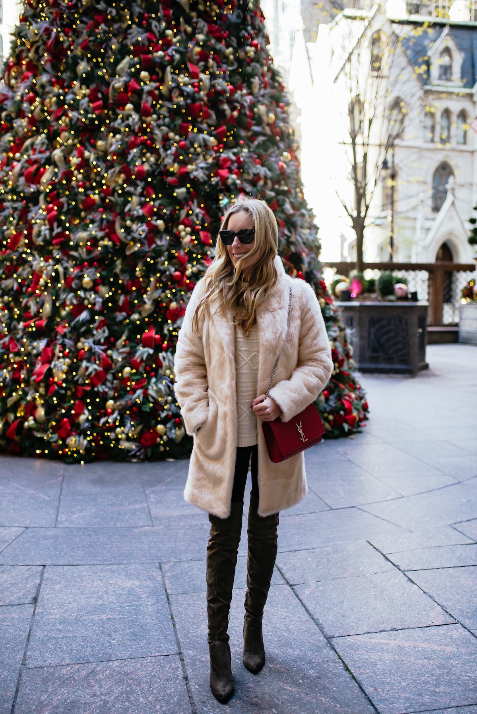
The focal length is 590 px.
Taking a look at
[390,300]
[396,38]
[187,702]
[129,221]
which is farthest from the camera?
[396,38]

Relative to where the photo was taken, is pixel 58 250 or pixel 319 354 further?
pixel 58 250

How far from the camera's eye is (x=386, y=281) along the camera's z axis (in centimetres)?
1185

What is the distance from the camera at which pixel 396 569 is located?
3383mm

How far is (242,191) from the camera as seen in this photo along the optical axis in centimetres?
560

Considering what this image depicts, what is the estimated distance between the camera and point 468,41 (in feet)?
141

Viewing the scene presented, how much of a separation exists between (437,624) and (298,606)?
0.67 metres

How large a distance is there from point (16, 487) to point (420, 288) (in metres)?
19.6

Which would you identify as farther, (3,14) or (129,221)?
(3,14)

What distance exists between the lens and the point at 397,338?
11.2 meters

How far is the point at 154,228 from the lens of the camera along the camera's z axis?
534cm

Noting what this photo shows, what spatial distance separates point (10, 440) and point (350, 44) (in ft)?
50.5

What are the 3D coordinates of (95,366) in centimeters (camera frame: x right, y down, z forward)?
(-130, 9, 536)

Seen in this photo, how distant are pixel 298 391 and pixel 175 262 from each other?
10.9ft

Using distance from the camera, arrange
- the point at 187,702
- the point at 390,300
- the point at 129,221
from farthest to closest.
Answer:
the point at 390,300 > the point at 129,221 > the point at 187,702

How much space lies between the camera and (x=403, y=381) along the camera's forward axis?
34.3 ft

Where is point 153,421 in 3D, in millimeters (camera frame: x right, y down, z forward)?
(-792, 599, 5480)

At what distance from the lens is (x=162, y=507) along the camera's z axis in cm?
438

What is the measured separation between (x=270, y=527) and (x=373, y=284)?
37.4ft

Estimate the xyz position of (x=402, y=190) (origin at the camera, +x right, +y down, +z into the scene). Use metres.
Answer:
(11.79, -12.02, 42.31)

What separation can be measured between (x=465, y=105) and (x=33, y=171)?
4530cm

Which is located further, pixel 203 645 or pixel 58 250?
pixel 58 250

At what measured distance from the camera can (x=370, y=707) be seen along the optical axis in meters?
2.26
